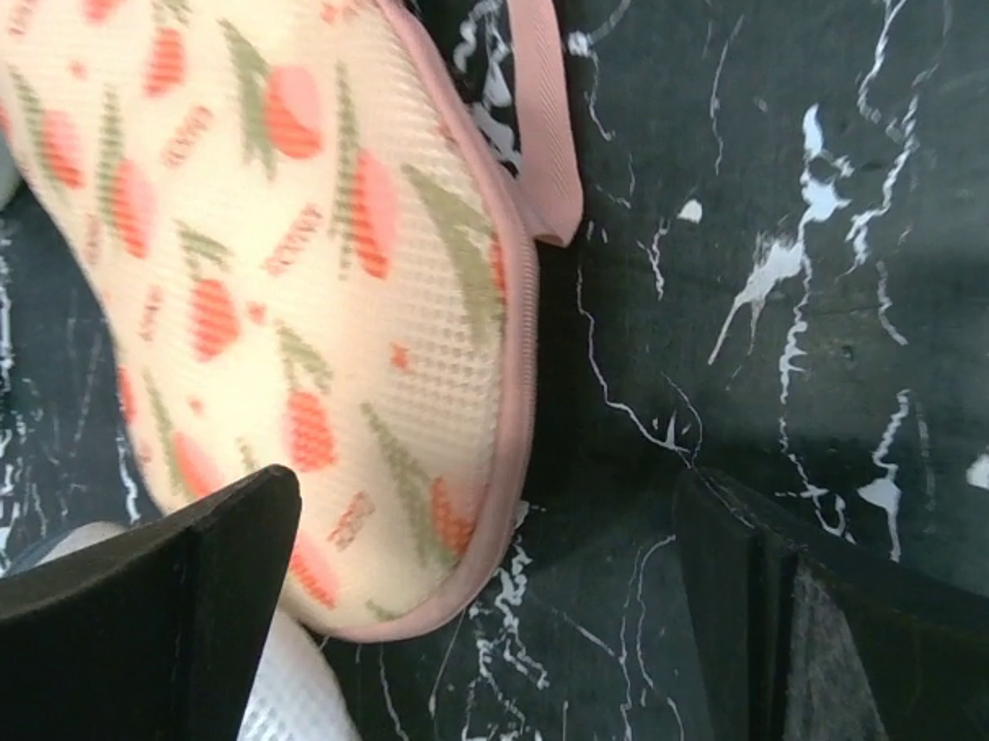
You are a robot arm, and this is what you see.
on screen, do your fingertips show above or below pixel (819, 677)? Above.
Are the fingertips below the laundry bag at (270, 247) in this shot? Yes.
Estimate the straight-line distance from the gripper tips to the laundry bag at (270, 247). ~9.0 centimeters.
